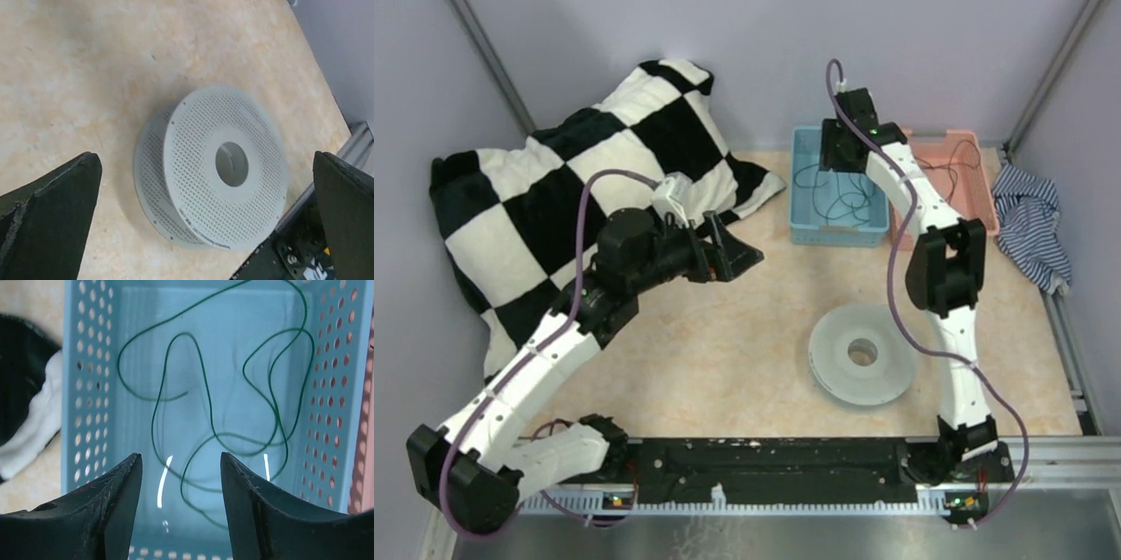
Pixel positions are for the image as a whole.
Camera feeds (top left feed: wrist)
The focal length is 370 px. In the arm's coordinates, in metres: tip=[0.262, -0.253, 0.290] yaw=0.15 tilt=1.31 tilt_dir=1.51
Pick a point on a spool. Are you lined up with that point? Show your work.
Spool: pixel (187, 170)
Going straight down, the gripper lands at: (23, 213)
Gap right in the image ≈ 0.144 m
Gap up in the image ≈ 0.050 m
Image right, in the arm's axes = (cos(yaw), sin(yaw)) = (cos(0.15), sin(0.15)) = (0.989, 0.149)
Image up, in the arm's axes = (-sin(yaw), cos(yaw)) = (-0.149, 0.989)
Move = gap right × image right + gap up × image up = 0.144 × (0.989, 0.149) + 0.050 × (-0.149, 0.989) = (0.135, 0.071) m
New position = tip + move = (0.262, -0.253) + (0.135, 0.071) = (0.397, -0.182) m
Distance to move = √(0.135² + 0.071²) = 0.153 m
Lined up (within 0.02 m)? 0.153 ≥ 0.02, so no
